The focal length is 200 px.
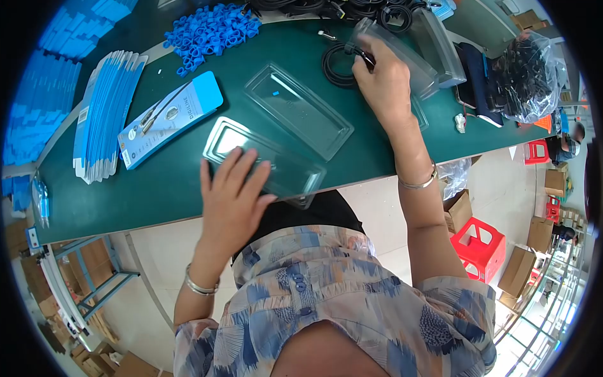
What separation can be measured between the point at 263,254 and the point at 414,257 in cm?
28.4

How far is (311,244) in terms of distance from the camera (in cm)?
37.0

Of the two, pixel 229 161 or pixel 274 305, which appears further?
pixel 229 161

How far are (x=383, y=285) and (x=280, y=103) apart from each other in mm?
272

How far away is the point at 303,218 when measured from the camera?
40.6 cm

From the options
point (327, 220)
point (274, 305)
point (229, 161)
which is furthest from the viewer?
point (327, 220)

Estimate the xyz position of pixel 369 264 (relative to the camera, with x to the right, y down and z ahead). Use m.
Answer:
(0.087, 0.099, 0.229)

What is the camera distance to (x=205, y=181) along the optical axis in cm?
23.4

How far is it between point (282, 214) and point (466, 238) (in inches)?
66.34

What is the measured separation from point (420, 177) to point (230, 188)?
255mm

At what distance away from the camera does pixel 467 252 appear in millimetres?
1039

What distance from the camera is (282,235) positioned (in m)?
0.377

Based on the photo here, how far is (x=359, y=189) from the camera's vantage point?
1072mm

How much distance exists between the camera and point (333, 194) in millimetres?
511

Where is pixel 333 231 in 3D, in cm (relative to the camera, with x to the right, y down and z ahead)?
(6.4, 8.9, 39.0)

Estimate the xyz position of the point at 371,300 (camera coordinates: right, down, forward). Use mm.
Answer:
(77, 123, 180)

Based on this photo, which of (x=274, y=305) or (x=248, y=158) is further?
(x=248, y=158)

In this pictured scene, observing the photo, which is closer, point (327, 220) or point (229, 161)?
point (229, 161)

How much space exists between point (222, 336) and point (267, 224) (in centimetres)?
26.4

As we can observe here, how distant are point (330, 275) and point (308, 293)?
0.037 m

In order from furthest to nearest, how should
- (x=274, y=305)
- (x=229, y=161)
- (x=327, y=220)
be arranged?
1. (x=327, y=220)
2. (x=229, y=161)
3. (x=274, y=305)

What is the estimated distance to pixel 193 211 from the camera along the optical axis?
0.265m

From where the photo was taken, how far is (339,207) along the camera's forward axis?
478 mm
